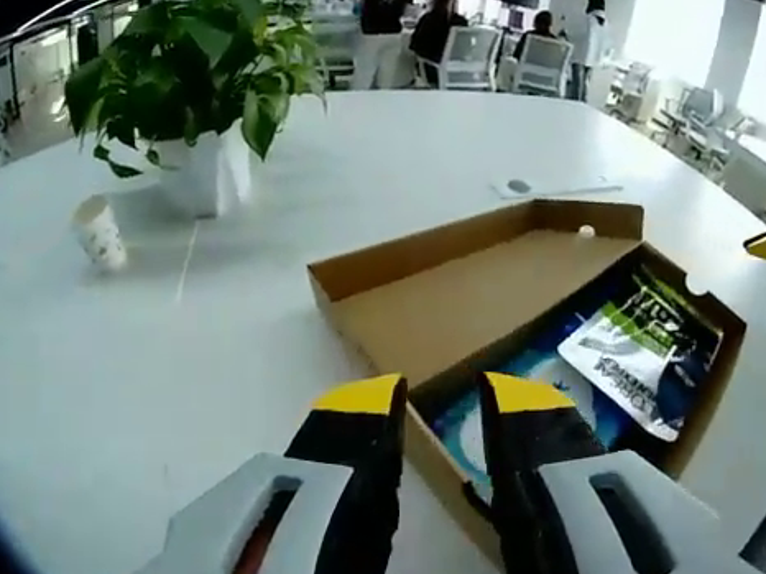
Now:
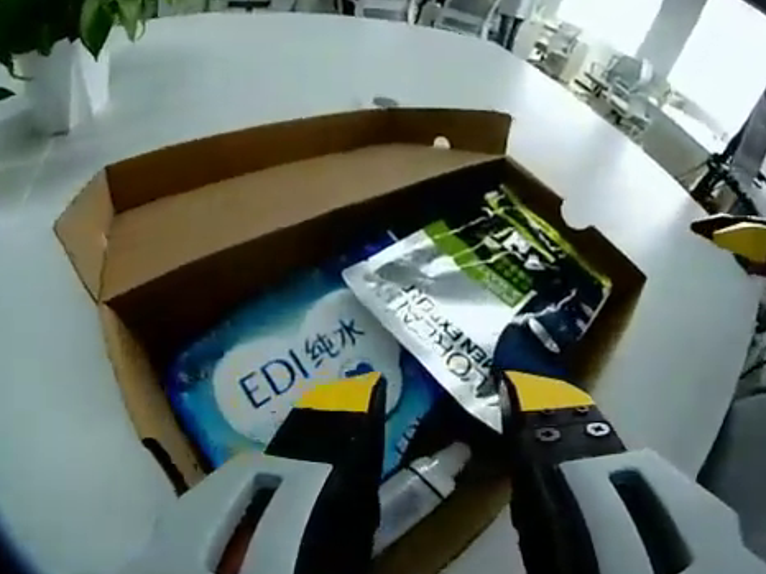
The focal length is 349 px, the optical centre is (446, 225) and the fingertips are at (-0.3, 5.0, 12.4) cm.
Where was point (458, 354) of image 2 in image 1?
[636, 394]
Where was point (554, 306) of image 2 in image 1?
[686, 354]
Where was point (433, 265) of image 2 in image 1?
[611, 336]
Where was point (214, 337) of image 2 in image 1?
[461, 404]
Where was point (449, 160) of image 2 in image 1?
[601, 248]
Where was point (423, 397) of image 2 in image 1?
[611, 425]
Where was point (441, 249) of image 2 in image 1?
[614, 323]
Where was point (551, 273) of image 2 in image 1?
[682, 331]
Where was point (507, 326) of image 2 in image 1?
[662, 372]
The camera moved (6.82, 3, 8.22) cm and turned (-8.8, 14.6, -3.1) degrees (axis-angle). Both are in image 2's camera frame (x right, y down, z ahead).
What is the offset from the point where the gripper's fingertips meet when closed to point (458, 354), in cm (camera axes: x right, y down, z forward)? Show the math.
In image 1: (636, 394)
Lens distortion: too large to triangulate
Depth ≈ 16.4 cm
Right of the camera ≈ 0.6 cm
Down from the camera ≈ 6.4 cm
From the fingertips = (right, down, depth) − fingertips = (0.6, 6.4, 16.4) − (-0.3, 5.0, 12.4) = (0.9, 1.4, 4.0) cm
Between the fingers? no
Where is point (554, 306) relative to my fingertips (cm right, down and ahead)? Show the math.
In image 1: (686, 354)
Lens distortion: too large to triangulate
Depth ≈ 20.7 cm
Right of the camera ≈ 6.8 cm
Down from the camera ≈ 5.1 cm
From the fingertips = (right, down, depth) − fingertips = (6.8, 5.1, 20.7) − (-0.3, 5.0, 12.4) = (7.1, 0.1, 8.3) cm
Between the fingers? no
